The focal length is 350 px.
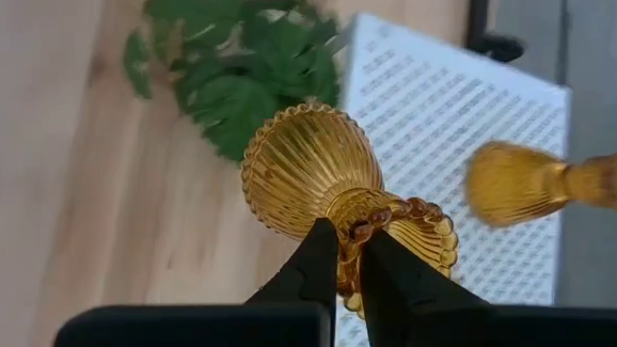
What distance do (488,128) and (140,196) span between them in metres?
0.298

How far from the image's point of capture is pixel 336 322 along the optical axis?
0.222 m

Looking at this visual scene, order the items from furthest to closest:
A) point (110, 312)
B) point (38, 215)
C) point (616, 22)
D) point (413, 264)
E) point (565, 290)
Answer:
point (616, 22) → point (565, 290) → point (38, 215) → point (413, 264) → point (110, 312)

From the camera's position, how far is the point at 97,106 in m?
0.301

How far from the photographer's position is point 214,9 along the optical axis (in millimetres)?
232

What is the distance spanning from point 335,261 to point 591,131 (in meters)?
2.267

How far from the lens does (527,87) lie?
0.288 metres

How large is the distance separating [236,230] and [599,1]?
96.37 inches

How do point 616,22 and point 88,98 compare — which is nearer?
point 88,98

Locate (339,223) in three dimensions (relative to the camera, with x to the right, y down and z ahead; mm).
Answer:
(10, 15, 105)

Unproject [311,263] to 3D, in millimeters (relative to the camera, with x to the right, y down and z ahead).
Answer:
(1, 19, 75)

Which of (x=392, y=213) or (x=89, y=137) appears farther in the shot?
(x=89, y=137)

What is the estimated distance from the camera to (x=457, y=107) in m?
0.263

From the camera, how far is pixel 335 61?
0.810 feet

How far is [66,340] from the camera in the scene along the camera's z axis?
0.118ft

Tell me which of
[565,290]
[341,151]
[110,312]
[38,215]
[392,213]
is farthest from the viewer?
[565,290]

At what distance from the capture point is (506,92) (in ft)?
0.919

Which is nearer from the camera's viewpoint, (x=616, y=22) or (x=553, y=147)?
(x=553, y=147)

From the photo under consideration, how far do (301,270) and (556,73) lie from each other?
2.119m

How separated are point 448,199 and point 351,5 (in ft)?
0.839

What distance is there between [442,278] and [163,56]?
25.3 cm

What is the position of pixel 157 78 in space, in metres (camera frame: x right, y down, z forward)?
(-0.137, -0.086, 0.319)

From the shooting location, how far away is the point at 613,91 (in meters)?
1.855
